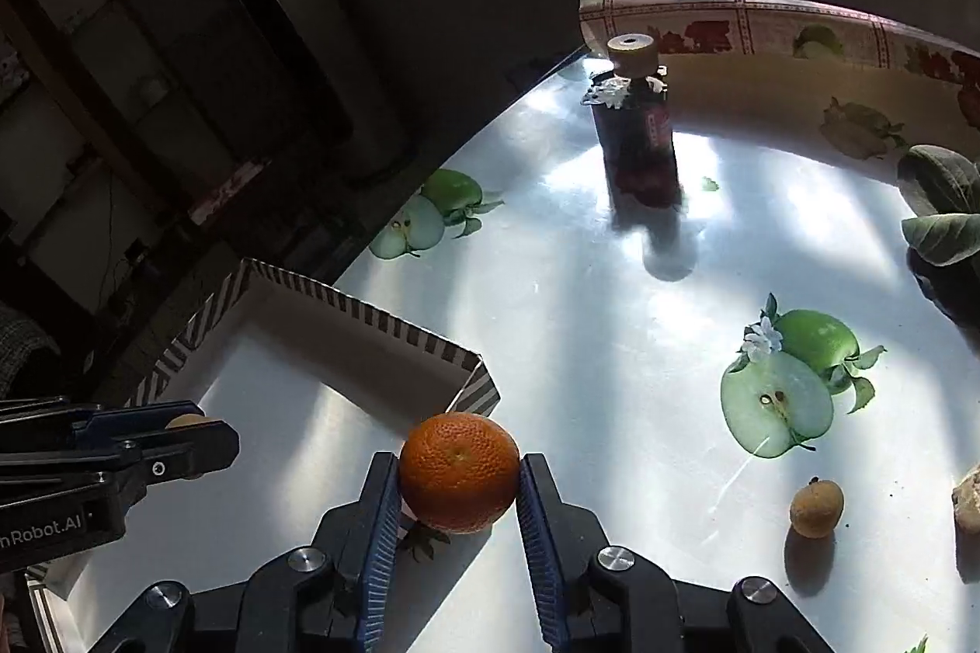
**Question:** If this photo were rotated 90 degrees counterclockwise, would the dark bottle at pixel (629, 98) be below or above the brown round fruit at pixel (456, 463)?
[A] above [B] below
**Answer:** [A]

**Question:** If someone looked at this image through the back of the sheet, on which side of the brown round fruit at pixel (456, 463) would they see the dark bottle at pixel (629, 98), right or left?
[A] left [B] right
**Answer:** [A]

